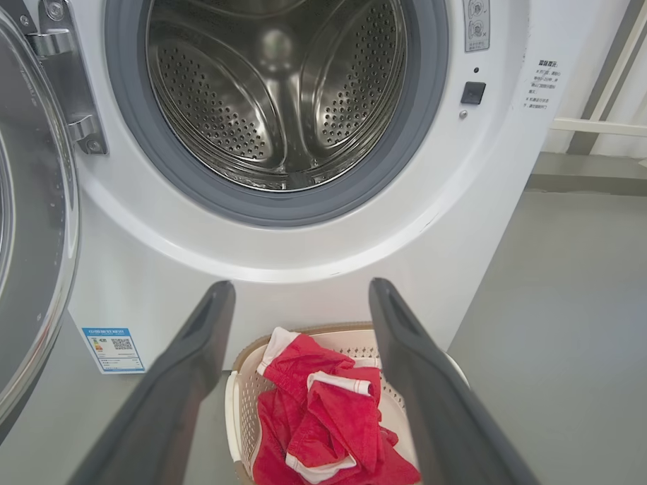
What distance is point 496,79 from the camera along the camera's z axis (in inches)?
14.45

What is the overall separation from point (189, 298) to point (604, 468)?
0.68 m

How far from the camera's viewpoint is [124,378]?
48.4cm

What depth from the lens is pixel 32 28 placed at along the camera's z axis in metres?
0.25

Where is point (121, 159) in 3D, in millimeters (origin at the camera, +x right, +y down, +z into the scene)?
(-220, -91, 361)

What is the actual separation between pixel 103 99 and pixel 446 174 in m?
0.38

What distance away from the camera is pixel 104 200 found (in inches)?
14.77

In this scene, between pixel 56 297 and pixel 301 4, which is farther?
pixel 301 4

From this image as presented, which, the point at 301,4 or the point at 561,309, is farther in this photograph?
the point at 561,309

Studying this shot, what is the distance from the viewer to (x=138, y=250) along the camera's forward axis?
1.336ft

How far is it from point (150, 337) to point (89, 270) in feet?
0.44

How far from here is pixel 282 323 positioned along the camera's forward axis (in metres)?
0.50

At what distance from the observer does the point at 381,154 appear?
1.349ft

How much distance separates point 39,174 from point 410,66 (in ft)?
1.17

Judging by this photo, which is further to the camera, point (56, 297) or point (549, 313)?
point (549, 313)

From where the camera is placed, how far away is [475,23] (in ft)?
1.11

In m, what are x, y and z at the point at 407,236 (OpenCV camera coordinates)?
(0.104, -0.008, 0.440)

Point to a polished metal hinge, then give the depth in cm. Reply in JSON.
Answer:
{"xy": [68, 78], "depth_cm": 30.0}
